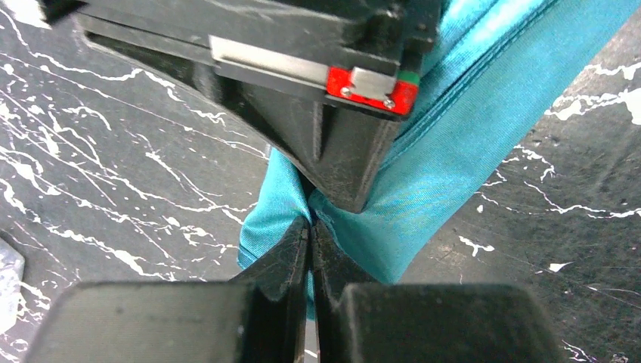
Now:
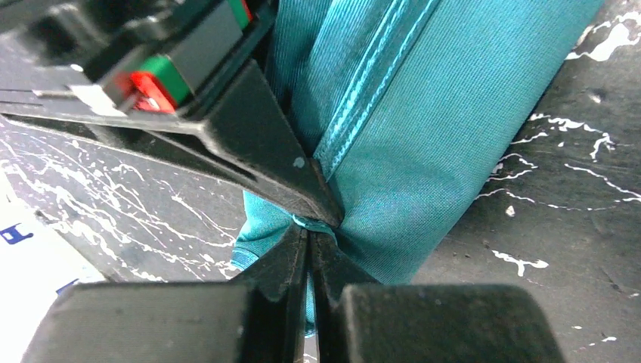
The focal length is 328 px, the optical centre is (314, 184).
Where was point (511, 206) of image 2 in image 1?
[481, 205]
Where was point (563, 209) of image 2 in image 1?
[514, 211]
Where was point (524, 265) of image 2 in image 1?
[478, 248]
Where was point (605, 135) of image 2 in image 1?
[551, 167]
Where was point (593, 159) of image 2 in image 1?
[541, 181]
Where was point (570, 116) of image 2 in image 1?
[535, 150]
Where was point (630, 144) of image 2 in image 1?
[564, 175]
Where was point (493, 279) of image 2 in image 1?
[453, 257]
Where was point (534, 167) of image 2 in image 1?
[504, 180]
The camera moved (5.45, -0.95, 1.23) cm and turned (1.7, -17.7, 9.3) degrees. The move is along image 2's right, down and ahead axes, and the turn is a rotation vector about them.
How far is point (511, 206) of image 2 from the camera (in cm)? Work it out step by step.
Match in image 1: (481, 205)
Lens distortion: small
Corrected for the turn = (481, 205) rotated by (-1.7, 17.7, -9.3) degrees = (641, 177)
Disparity in x = 641 − 511 = 130 px
Pixels from centre = 641 − 314 = 327 px
Depth = (focal length × move right − pixels from centre × move ahead) / disparity = (328 × 5.45 − 327 × 1.23) / 130 = (1787.6 − 402.21) / 130 = 1385.39 / 130 = 10.7 cm
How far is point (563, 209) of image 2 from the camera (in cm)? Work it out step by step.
Match in image 1: (514, 211)
Lens distortion: small
Corrected for the turn = (514, 211) rotated by (-1.7, 17.7, -9.3) degrees = (696, 178)
Disparity in x = 696 − 563 = 133 px
Pixels from centre = 696 − 314 = 382 px
Depth = (focal length × move right − pixels from centre × move ahead) / disparity = (328 × 5.45 − 382 × 1.23) / 133 = (1787.6 − 469.86) / 133 = 1317.74 / 133 = 9.9 cm
